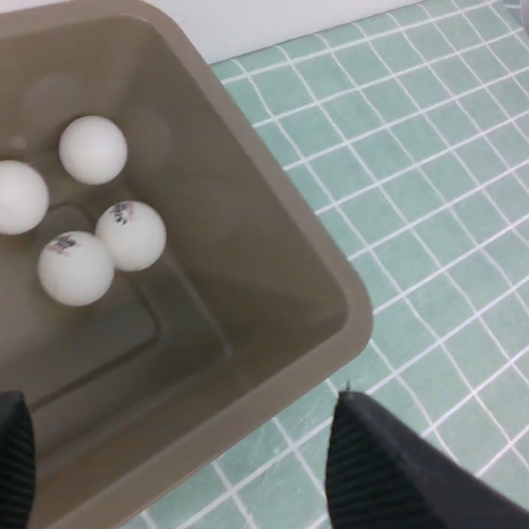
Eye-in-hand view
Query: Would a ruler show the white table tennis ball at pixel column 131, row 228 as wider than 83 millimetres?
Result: no
